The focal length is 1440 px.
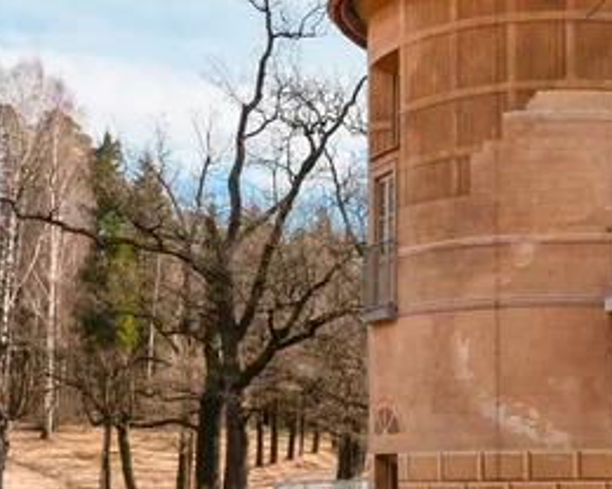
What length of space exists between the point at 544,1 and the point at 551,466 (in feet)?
20.9

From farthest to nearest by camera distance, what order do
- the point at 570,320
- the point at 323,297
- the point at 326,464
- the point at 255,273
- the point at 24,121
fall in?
the point at 326,464, the point at 24,121, the point at 323,297, the point at 255,273, the point at 570,320

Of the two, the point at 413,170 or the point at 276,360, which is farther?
the point at 276,360

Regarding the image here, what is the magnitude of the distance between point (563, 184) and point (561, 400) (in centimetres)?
292

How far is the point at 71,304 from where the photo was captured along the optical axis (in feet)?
184

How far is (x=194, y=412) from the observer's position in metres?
38.4

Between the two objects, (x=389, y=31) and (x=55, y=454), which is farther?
(x=55, y=454)

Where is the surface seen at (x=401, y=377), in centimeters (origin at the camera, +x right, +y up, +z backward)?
(138, -191, -2095)

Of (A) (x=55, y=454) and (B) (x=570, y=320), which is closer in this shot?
(B) (x=570, y=320)

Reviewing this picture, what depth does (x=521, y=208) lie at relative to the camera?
19.7 metres

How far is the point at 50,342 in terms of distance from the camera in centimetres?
4895

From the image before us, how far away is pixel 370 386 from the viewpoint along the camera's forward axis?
2206cm

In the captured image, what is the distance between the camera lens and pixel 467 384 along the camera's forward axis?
19874mm

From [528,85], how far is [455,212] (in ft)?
6.75

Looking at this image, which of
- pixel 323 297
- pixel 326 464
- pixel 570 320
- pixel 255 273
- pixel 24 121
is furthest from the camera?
pixel 326 464

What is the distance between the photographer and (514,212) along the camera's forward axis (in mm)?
19729

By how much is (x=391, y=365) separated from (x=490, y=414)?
215 centimetres

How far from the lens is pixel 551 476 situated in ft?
63.4

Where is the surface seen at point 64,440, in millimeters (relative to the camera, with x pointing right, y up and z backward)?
(-8833, -7168, -53728)

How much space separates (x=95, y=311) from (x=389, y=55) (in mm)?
31189

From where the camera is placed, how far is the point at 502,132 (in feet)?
65.1

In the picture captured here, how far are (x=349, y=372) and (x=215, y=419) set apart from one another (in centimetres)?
667

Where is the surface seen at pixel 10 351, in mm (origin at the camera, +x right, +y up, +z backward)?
(-6663, -2397, -32956)
